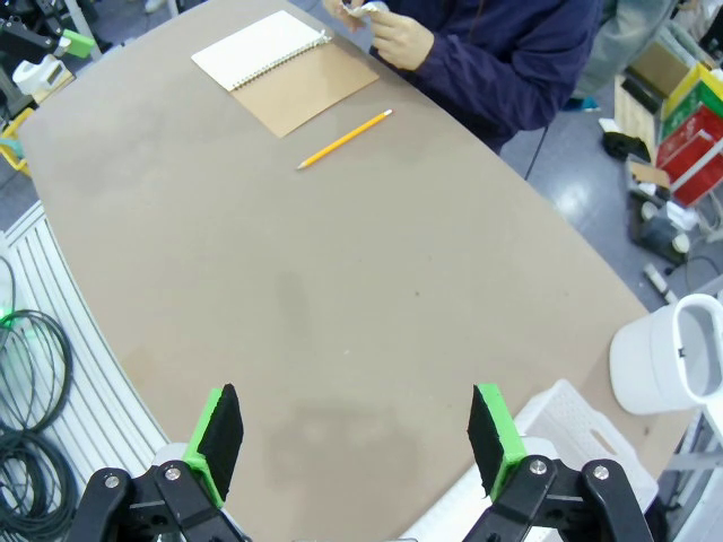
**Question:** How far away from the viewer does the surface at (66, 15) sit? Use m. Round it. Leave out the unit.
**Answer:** 1.84

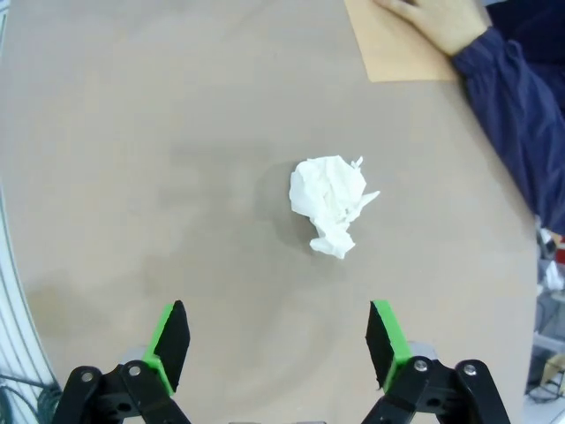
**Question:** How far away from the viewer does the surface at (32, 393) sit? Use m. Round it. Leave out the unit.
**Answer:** 0.24

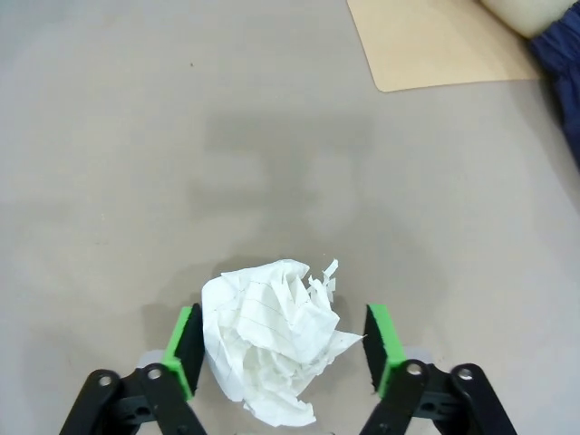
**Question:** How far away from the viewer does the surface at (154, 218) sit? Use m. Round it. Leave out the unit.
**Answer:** 0.15

